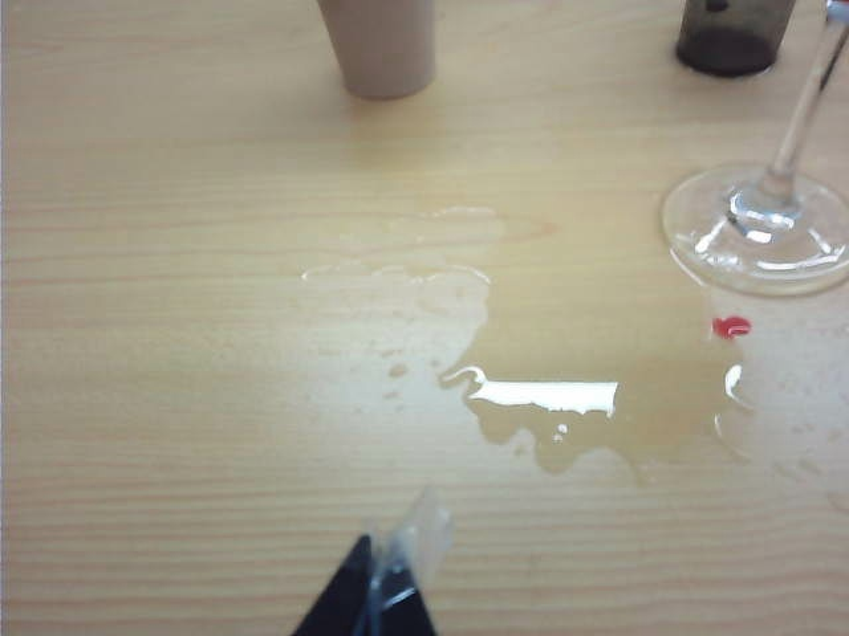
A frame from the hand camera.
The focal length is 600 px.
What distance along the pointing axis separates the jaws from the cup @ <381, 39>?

about 268 millimeters

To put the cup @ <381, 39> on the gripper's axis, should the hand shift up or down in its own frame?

up

